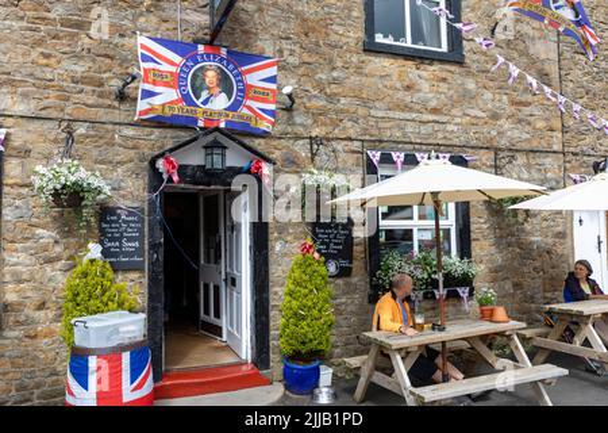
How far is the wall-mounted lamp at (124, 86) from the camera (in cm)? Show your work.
Edge pixels: (133, 72), (117, 101)
Real size: about 32.9 cm
Apparent size = sqrt((133 - 117)^2 + (101 - 72)^2) = 33 px
Focal length: about 500 px
Depth = focal length * real size / apparent size = 500 * 32.9 / 33 = 498.5 cm
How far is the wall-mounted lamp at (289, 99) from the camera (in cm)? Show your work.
Edge pixels: (287, 85), (290, 110)
Real size: about 30.0 cm
Apparent size = sqrt((290 - 287)^2 + (110 - 85)^2) = 25 px
Depth = focal length * real size / apparent size = 500 * 30.0 / 25 = 600.0 cm
